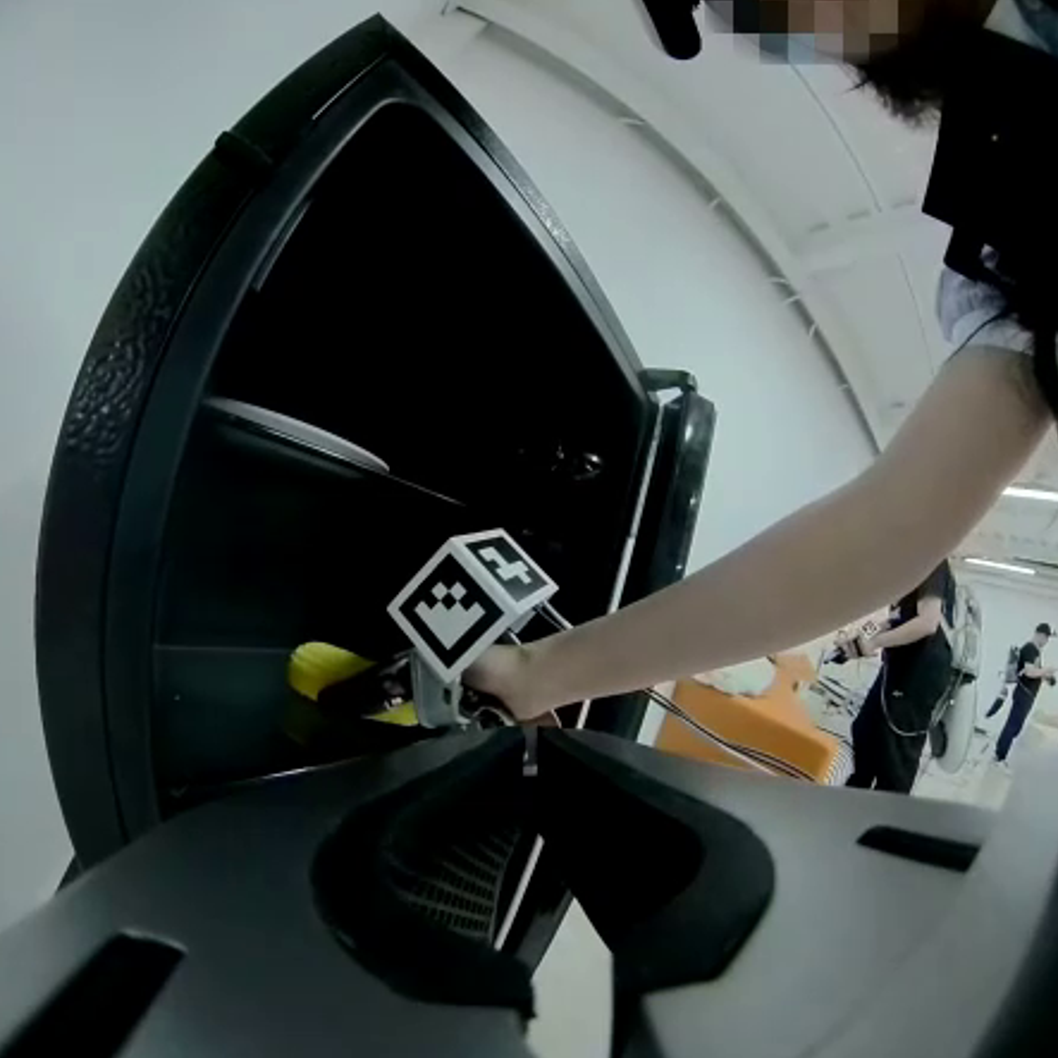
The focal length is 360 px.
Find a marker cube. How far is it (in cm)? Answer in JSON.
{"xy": [474, 603], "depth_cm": 20.9}
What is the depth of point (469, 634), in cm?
20.8
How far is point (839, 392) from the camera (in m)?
2.159
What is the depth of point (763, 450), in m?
1.595
